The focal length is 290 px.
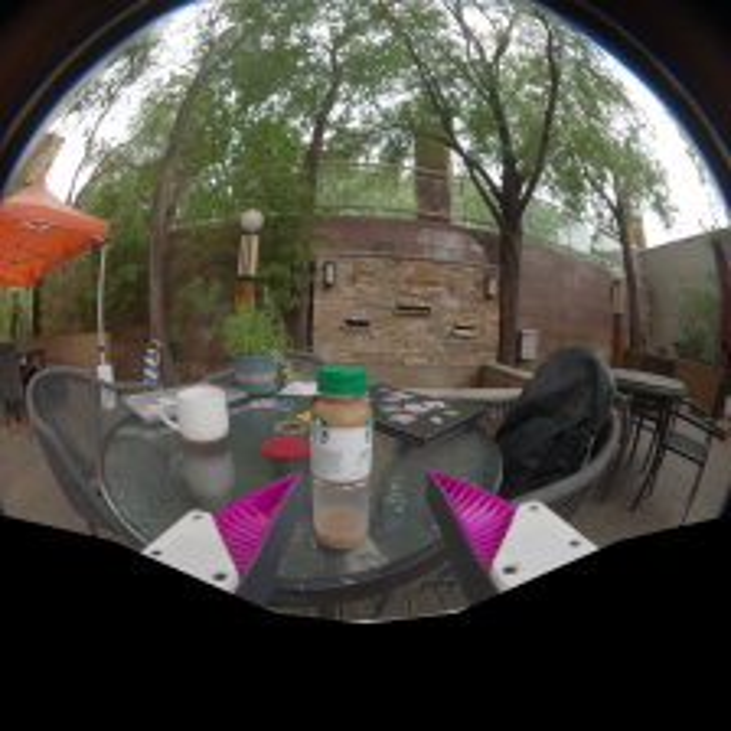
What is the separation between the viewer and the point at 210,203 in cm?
278.6

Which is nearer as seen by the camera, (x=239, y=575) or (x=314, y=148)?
(x=239, y=575)

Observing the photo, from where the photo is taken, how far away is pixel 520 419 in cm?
62.4

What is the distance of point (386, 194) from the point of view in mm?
3313

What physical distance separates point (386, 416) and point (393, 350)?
121.15 inches

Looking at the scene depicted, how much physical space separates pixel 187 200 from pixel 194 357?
2126 millimetres

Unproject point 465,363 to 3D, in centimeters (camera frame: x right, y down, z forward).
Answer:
(136.6, -0.3, 377.3)

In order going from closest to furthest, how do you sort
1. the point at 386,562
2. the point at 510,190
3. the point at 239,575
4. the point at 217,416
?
the point at 239,575 → the point at 386,562 → the point at 217,416 → the point at 510,190

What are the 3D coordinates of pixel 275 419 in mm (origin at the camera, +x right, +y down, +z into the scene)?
(-189, 116, 574)

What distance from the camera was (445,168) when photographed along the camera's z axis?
11.039 ft

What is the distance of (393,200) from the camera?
3.340m

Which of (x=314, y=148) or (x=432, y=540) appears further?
(x=314, y=148)

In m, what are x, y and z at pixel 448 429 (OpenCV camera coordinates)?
(0.153, 0.119, 0.502)

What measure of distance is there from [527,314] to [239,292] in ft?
13.071

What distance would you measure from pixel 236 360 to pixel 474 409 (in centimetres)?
62.1

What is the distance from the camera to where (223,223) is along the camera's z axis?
9.323 ft

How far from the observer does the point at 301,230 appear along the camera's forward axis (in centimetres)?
276.1

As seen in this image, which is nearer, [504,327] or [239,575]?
[239,575]

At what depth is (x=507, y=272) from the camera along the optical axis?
3571mm

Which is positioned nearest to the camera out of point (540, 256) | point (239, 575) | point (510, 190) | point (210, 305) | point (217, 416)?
point (239, 575)

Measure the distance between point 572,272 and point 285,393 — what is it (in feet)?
17.440

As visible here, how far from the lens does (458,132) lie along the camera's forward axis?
114.21 inches

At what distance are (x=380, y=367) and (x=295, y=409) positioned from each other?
2994mm
